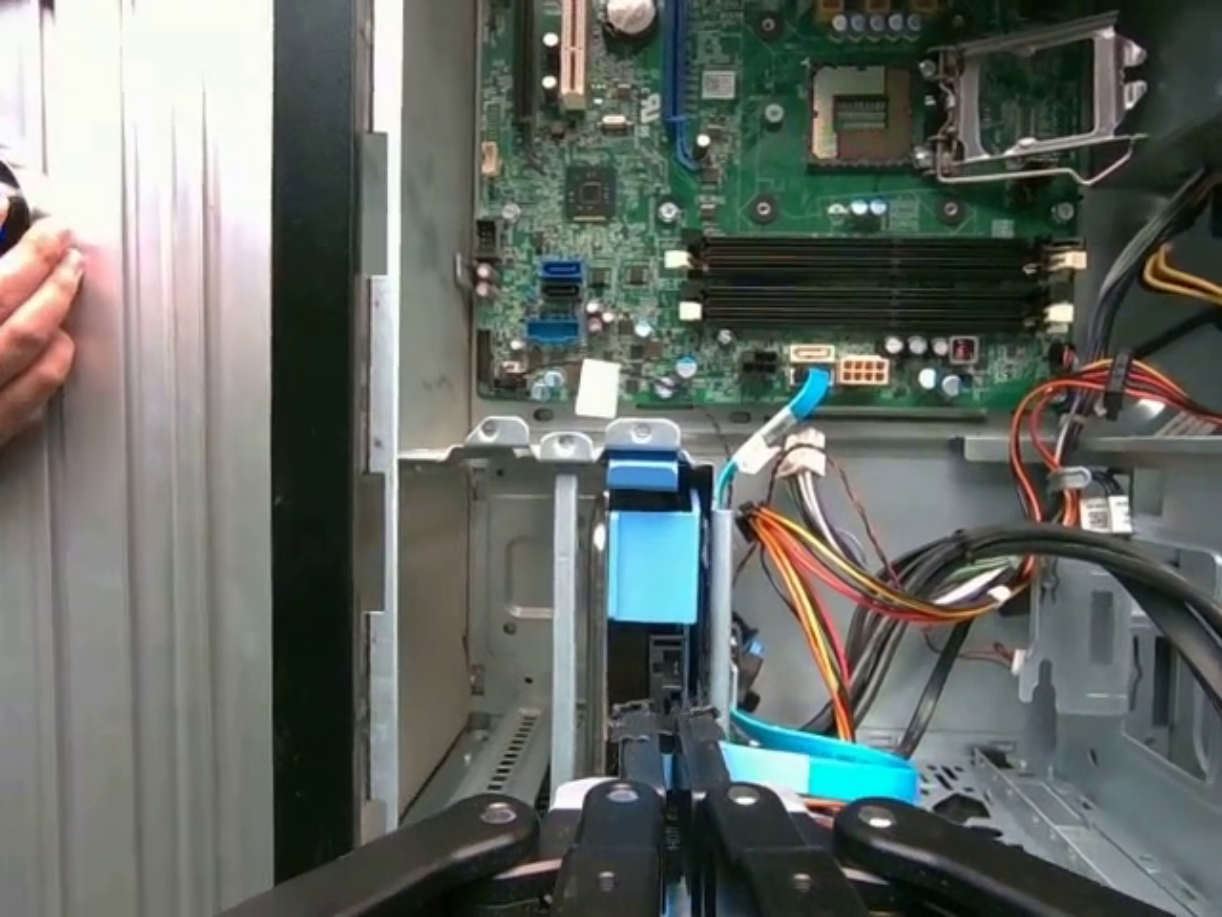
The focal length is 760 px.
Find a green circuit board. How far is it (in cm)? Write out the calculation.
Location: (766, 62)
Edge pixels: (480, 206), (1074, 206)
Apparent size = 1074 - 480 = 594 px
Real size: about 24.6 cm
Depth = focal length * real size / apparent size = 760 * 24.6 / 594 = 31.5 cm
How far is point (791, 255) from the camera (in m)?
0.311
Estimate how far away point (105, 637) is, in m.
0.363
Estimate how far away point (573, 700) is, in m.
0.188
